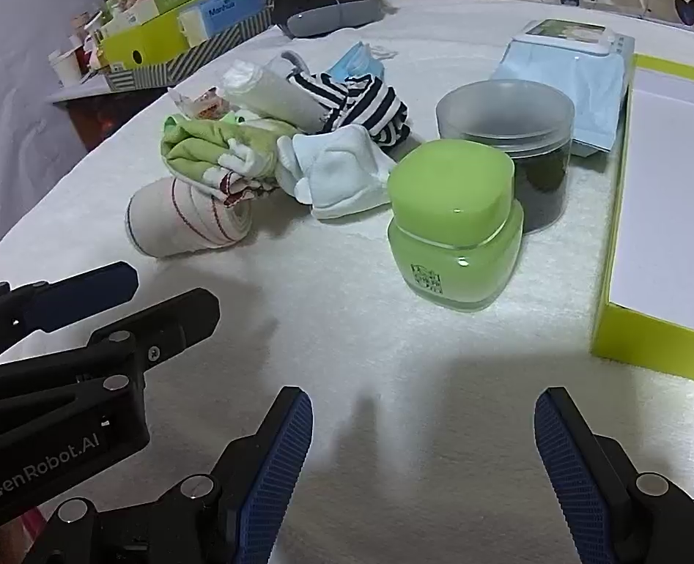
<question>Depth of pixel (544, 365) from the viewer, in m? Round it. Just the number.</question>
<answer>0.17</answer>
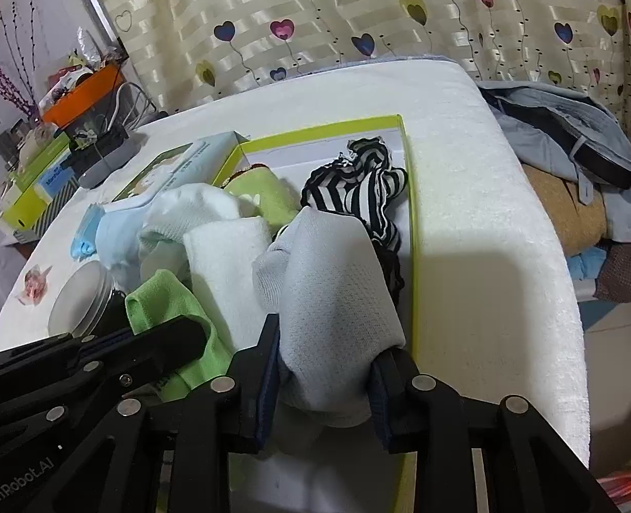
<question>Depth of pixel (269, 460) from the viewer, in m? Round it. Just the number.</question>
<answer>0.13</answer>
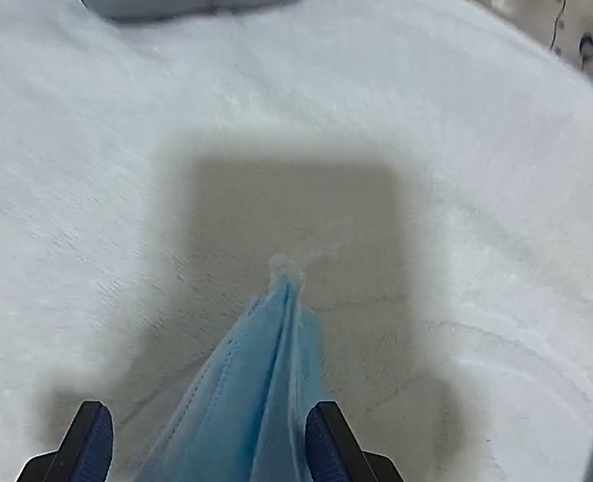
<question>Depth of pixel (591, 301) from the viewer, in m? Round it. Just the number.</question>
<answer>0.19</answer>
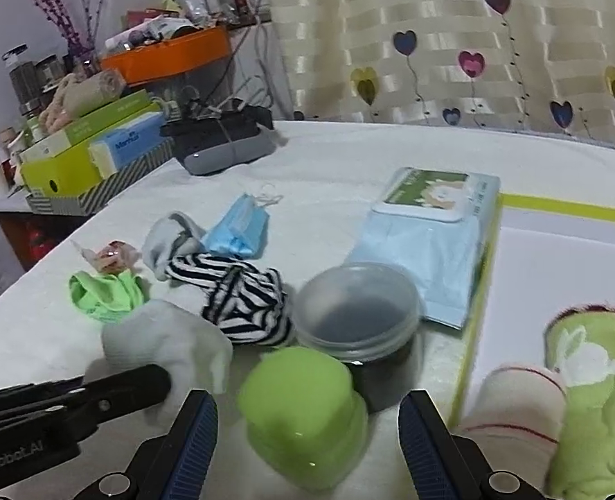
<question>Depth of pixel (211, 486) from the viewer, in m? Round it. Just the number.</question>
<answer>0.20</answer>
